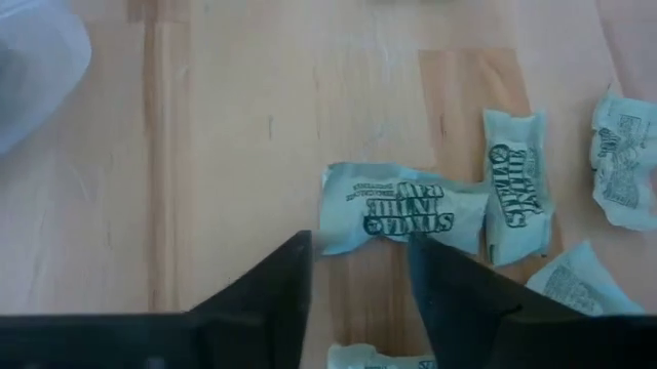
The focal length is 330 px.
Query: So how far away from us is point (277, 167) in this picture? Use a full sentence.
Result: Point (277, 167) is at a depth of 11.6 cm.
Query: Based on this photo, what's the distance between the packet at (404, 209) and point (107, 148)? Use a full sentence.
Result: The distance from the packet at (404, 209) to point (107, 148) is 10.2 cm.
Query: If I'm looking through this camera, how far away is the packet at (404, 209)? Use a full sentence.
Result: The packet at (404, 209) lies at roughly 11.0 cm from the camera.
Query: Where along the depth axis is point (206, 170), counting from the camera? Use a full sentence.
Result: From the viewpoint of this photo, point (206, 170) is 11.3 cm away.
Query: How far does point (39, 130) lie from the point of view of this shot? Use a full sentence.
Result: Point (39, 130) appears at a camera distance of 11.0 cm.
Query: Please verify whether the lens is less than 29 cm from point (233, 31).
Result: yes
